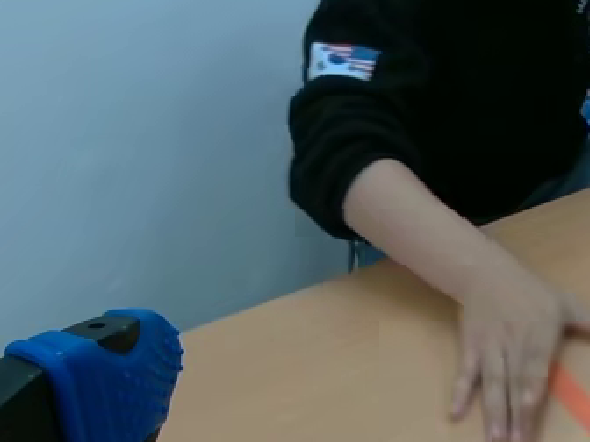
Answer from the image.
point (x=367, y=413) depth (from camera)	20.0 in
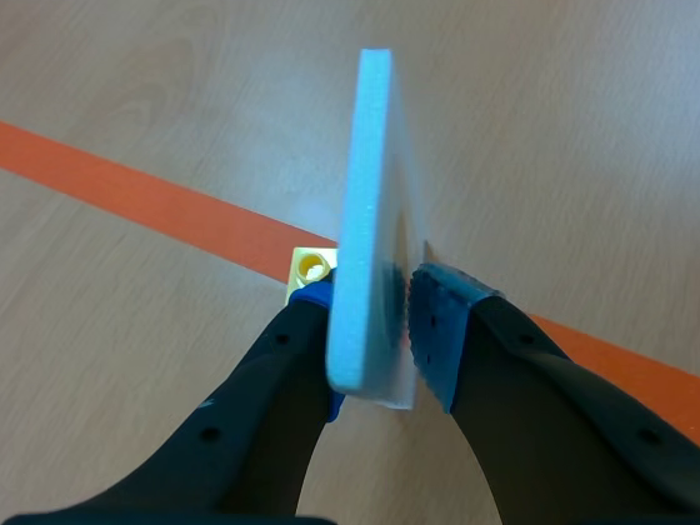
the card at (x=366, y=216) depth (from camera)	3.5 in
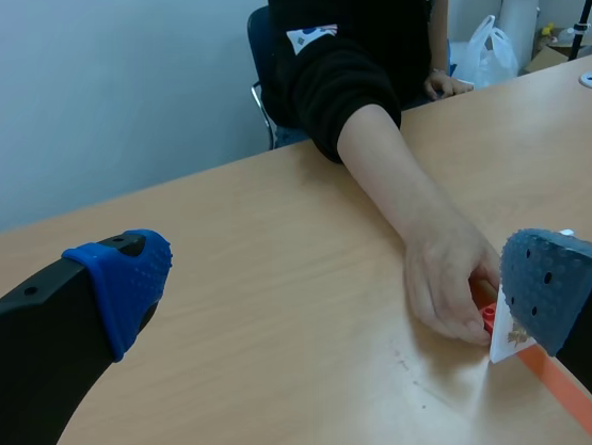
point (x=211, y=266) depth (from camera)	18.3 in
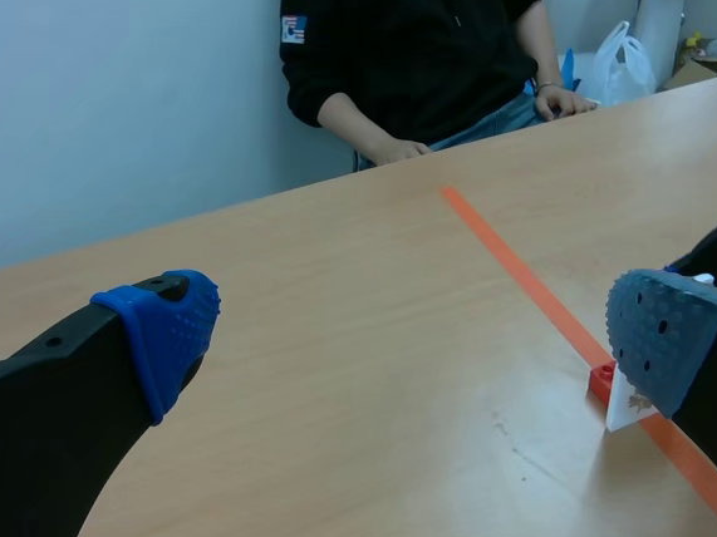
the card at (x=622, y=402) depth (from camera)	12.3 in
